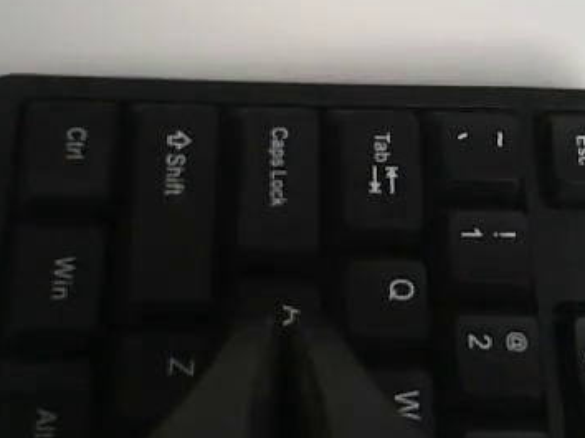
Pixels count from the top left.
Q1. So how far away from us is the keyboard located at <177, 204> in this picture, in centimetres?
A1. approx. 14 centimetres

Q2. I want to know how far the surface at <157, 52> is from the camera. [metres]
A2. approx. 0.17 metres

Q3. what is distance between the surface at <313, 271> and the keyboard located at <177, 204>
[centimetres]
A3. approx. 3 centimetres

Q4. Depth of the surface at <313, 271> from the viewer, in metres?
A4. approx. 0.14 metres

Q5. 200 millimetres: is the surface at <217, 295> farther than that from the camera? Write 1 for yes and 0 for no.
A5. 0

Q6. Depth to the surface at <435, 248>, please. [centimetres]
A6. approx. 15 centimetres

